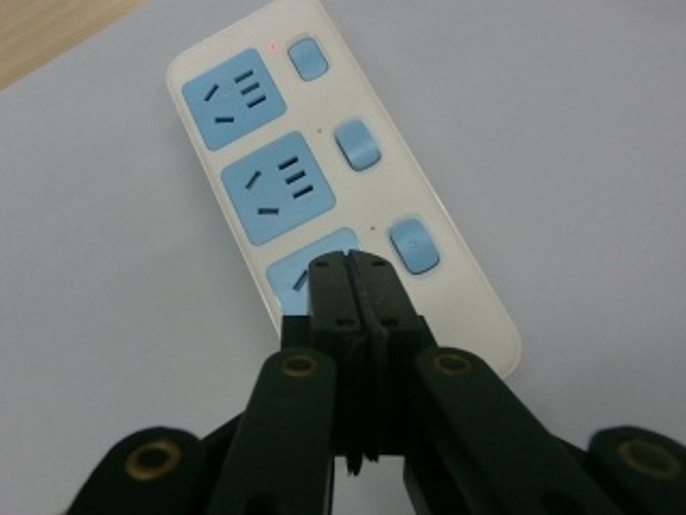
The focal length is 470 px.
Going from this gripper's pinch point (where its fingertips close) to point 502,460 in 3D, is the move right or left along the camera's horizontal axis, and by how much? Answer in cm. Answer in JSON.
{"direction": "right", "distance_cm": 1.7}

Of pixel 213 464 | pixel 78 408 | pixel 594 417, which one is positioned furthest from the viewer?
pixel 78 408

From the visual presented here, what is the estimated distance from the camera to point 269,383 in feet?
0.222

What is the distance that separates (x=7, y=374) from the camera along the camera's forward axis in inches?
7.75

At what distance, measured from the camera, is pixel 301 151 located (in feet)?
0.562

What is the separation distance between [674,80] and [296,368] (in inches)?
7.93

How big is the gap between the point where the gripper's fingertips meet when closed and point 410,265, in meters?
0.048

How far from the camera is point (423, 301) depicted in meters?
0.155

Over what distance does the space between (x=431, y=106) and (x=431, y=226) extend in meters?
0.068

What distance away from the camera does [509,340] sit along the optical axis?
0.149 meters

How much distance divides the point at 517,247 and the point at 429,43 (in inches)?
3.85

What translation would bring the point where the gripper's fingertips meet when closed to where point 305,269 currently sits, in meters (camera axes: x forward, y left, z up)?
(0.048, 0.014, 0.003)

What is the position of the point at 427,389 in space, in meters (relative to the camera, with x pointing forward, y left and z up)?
(0.069, -0.012, -0.019)

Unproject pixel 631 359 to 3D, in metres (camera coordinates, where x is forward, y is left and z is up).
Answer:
(0.172, -0.102, -0.036)

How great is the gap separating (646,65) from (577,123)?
36 millimetres

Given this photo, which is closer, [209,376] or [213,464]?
[213,464]

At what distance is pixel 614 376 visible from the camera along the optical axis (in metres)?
0.172

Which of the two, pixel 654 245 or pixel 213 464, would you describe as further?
pixel 654 245

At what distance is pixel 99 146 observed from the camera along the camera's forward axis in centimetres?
21.6

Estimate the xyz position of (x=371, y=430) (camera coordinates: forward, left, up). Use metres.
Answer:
(0.082, -0.005, -0.030)

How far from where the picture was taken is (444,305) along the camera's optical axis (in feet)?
0.504

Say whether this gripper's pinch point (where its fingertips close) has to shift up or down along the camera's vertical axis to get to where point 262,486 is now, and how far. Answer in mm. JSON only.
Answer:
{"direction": "down", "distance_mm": 17}

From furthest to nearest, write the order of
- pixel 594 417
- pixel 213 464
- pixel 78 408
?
pixel 78 408 → pixel 594 417 → pixel 213 464

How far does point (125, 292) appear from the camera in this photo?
19.9 cm

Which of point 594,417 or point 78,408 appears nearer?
point 594,417

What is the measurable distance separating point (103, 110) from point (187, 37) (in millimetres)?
55

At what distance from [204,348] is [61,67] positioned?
16.8cm
